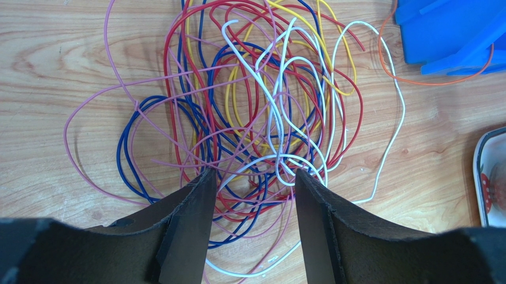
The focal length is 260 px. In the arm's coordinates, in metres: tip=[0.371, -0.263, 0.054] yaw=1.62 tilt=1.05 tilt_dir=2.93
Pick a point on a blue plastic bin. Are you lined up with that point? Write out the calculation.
Blue plastic bin: pixel (450, 28)
Going straight down, the gripper lands at: (235, 176)
Error right in the image ≈ 0.180 m
Error up in the image ≈ 0.130 m
Image right, in the arm's axes = (cos(yaw), sin(yaw)) = (cos(1.62), sin(1.62)) = (-0.049, 0.999)
Image up, in the arm's axes = (-sin(yaw), cos(yaw)) = (-0.999, -0.049)
Move = error right · image right + error up · image up = 0.180 · (-0.049, 0.999) + 0.130 · (-0.999, -0.049) = (-0.139, 0.173) m
New position = tip + move = (0.371, -0.263) + (-0.139, 0.173) = (0.232, -0.090) m
Length of the move = √((-0.139)² + 0.173²) = 0.222 m
Lined up (within 0.02 m)? 0.222 ≥ 0.02, so no
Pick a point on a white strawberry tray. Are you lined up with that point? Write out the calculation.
White strawberry tray: pixel (491, 147)
Going straight down, the gripper lands at: (235, 176)
Error right in the image ≈ 0.332 m
Error up in the image ≈ 0.037 m
Image right, in the arm's axes = (cos(yaw), sin(yaw)) = (cos(1.62), sin(1.62)) = (-0.049, 0.999)
Image up, in the arm's axes = (-sin(yaw), cos(yaw)) = (-0.999, -0.049)
Move = error right · image right + error up · image up = 0.332 · (-0.049, 0.999) + 0.037 · (-0.999, -0.049) = (-0.053, 0.330) m
New position = tip + move = (0.371, -0.263) + (-0.053, 0.330) = (0.318, 0.067) m
Length of the move = √((-0.053)² + 0.330²) = 0.334 m
Lined up (within 0.02 m)? 0.334 ≥ 0.02, so no
